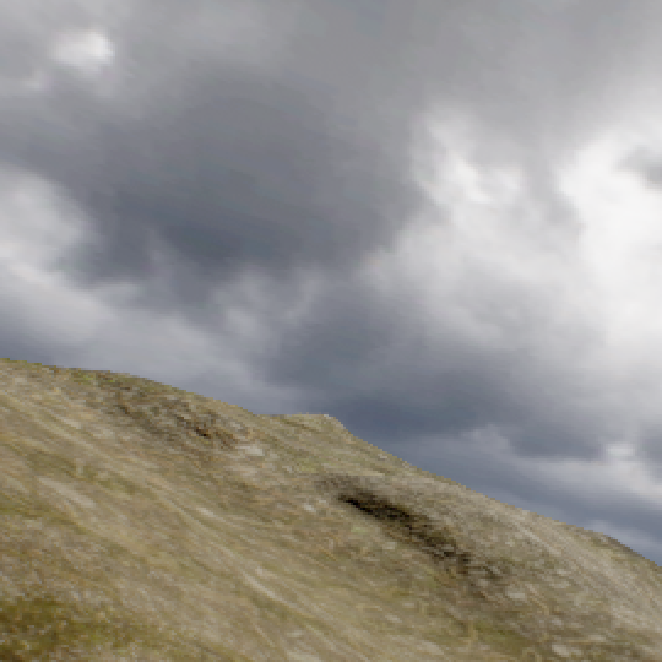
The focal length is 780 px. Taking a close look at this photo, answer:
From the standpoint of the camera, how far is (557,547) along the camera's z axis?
3446 centimetres

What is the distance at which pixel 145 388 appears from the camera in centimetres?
4518

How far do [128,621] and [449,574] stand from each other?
63.1ft

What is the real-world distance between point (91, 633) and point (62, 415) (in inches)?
1007

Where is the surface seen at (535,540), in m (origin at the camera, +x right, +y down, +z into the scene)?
(9.09, 9.42, 32.85)

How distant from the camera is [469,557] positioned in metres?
29.0

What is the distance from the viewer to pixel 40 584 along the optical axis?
962 centimetres

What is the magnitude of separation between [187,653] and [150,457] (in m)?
22.3

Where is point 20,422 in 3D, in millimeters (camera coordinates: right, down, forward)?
(-5813, 1974, 16274)

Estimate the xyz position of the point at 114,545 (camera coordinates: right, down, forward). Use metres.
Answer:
(-3.23, 3.38, 12.31)

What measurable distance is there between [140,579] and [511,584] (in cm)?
1896

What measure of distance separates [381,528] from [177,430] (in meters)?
12.5

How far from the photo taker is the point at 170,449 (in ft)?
111

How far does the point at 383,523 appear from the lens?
31.8m

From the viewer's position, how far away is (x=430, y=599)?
24.9 meters

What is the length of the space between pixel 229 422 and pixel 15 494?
29798mm

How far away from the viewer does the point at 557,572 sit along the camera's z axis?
30096 mm

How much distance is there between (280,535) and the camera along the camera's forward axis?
27.4m
